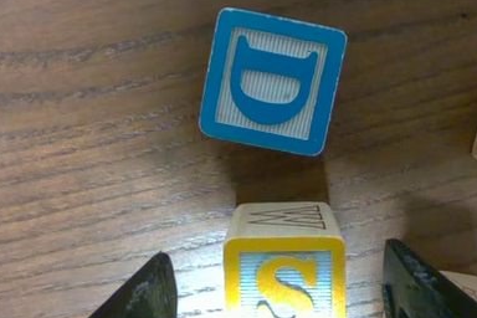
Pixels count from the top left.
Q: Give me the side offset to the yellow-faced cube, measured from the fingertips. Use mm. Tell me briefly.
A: It comes to 5 mm right.
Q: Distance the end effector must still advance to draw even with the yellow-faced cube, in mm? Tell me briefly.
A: Approximately 6 mm.
